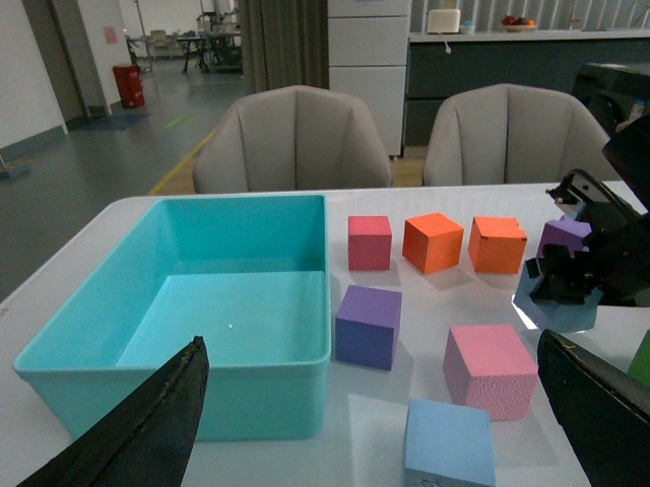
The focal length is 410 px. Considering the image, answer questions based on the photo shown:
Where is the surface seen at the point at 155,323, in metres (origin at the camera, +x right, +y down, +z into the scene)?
(-0.205, 0.090, 0.491)

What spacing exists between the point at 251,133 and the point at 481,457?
35.65 inches

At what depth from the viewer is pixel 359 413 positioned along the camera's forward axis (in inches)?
14.80

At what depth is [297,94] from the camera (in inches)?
40.34

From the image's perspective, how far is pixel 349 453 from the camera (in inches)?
13.47

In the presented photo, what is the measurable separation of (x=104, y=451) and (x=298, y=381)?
0.815ft

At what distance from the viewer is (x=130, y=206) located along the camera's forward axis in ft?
2.702

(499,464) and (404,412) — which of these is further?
(404,412)

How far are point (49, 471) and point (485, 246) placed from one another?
0.548 metres

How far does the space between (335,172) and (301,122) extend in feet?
0.511

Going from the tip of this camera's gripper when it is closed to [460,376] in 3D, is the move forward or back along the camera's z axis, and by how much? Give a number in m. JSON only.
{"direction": "forward", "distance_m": 0.256}

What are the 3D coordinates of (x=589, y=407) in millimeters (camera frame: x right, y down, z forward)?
(54, 32, 81)

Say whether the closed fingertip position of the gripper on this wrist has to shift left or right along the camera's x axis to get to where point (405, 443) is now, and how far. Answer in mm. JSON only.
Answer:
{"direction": "right", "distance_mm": 49}

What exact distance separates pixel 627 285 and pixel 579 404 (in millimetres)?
315

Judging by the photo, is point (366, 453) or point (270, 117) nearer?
point (366, 453)

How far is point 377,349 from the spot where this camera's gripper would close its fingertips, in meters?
0.315

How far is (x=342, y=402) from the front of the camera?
0.388 meters

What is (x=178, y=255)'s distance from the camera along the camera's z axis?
59.8cm

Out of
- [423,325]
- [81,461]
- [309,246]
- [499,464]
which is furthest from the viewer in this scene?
[309,246]

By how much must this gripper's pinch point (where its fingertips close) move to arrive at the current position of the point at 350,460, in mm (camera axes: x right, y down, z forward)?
(13, 155, 235)

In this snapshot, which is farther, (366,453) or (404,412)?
(404,412)

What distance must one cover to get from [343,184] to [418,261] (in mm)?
482

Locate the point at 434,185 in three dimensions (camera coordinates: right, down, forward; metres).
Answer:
(0.259, -0.152, 0.958)

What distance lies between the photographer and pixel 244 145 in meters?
1.018

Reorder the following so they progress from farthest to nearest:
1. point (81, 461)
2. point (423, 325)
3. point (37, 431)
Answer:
1. point (423, 325)
2. point (37, 431)
3. point (81, 461)

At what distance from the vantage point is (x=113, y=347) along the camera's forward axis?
428mm

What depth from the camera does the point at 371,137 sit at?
0.962 metres
